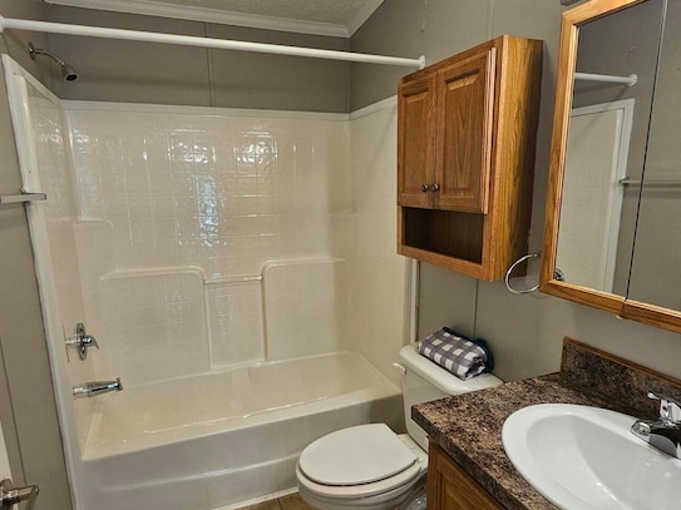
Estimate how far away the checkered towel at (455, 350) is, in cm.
165.0
